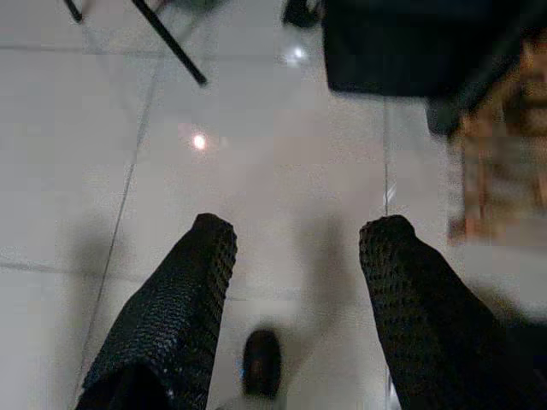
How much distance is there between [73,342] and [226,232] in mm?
731

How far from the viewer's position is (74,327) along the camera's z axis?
67.1cm

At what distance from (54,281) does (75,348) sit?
0.144 meters

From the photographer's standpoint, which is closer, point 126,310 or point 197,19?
point 126,310

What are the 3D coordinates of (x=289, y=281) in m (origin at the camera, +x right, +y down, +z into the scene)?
(0.030, 0.153, 0.661)

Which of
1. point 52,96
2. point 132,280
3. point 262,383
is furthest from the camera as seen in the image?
point 52,96

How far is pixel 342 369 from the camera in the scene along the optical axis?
0.606 m

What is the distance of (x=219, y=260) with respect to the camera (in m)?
0.080

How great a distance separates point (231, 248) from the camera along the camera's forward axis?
9.4 cm

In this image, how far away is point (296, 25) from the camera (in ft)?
2.876

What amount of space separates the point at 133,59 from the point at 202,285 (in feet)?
3.154

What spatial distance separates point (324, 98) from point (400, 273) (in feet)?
2.539

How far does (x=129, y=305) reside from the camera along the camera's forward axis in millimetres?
65

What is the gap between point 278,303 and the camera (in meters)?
0.649

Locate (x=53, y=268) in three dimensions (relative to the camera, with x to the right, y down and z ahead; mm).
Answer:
(-458, 141, 716)

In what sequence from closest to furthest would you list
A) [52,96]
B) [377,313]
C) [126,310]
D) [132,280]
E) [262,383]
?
[126,310]
[377,313]
[262,383]
[132,280]
[52,96]

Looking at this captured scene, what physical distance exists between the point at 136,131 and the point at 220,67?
0.256 m

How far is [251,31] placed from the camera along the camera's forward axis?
88.0 cm

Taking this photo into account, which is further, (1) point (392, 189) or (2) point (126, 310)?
(1) point (392, 189)

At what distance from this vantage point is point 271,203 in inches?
28.21

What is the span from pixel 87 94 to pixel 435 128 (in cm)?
82.4

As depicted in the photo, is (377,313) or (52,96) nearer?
(377,313)

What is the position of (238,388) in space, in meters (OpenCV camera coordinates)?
(-0.062, 0.333, 0.613)
